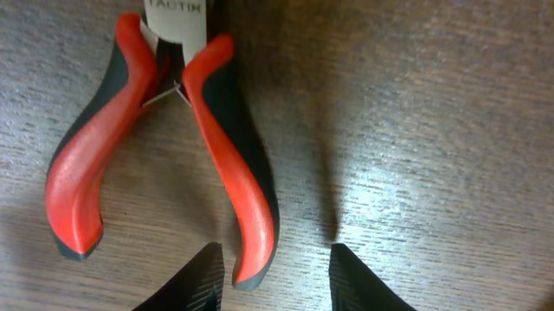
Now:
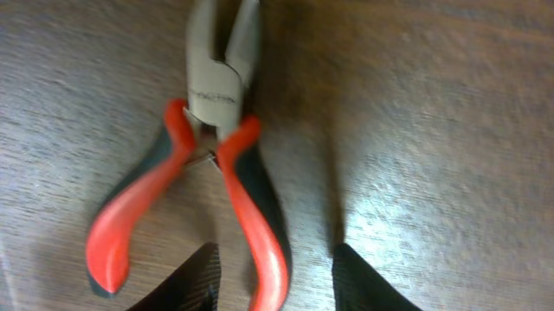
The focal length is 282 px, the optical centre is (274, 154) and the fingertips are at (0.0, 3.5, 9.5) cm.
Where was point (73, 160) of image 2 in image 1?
[21, 102]
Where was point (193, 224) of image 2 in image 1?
[168, 176]
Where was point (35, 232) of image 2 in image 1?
out of view
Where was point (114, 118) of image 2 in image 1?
[61, 47]
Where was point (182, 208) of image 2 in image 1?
[154, 158]
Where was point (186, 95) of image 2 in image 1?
[142, 5]
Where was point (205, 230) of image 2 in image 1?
[182, 183]
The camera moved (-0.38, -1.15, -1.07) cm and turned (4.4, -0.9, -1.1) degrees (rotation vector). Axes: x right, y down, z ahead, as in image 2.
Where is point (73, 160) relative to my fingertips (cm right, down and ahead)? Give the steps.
Same point in image 1: (21, 102)
Lens distortion: small
Without the rotation = (21, 102) rotated by (-4.4, 0.9, 1.1) degrees = (33, 120)
Parallax in x = 33 - 73 = -40 px
Pixels from centre = 33 - 274 = -241 px
Depth = (focal length * move right - pixels from centre * move ahead) / parallax = (282 * (-0.38) - (-241) * (-1.07)) / (-40) = (-107.16 - 257.87) / (-40) = -365.03 / (-40) = 9.1 cm
Right of the camera = (x - centre x) * depth / focal length = (73 - 274) * 9.1 / 282 = -6.5 cm
Down from the camera = (y - centre y) * depth / focal length = (160 - 154) * 9.1 / 282 = 0.2 cm
From the fingertips = (right, down, depth) - fingertips = (-6.5, 0.2, 9.1) - (0.0, 3.5, 9.5) = (-6.5, -3.3, -0.4) cm
Between the fingers? no
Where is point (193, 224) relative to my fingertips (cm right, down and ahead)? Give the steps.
Same point in image 1: (168, 176)
Lens distortion: small
Without the rotation = (168, 176) rotated by (-4.4, 0.9, 1.1) degrees = (172, 196)
Parallax in y = 196 - 224 = -28 px
Pixels from centre = 196 - 154 = 42 px
Depth = (focal length * move down - pixels from centre * move ahead) / parallax = (282 * (-1.15) - 42 * (-1.07)) / (-28) = (-324.3 - (-44.94)) / (-28) = -279.36 / (-28) = 10.0 cm
Right of the camera = (x - centre x) * depth / focal length = (193 - 274) * 10.0 / 282 = -2.9 cm
Down from the camera = (y - centre y) * depth / focal length = (224 - 154) * 10.0 / 282 = 2.5 cm
From the fingertips = (right, down, depth) - fingertips = (-2.9, 2.5, 10.0) - (0.0, 3.5, 9.5) = (-2.9, -1.0, 0.5) cm
Between the fingers? maybe
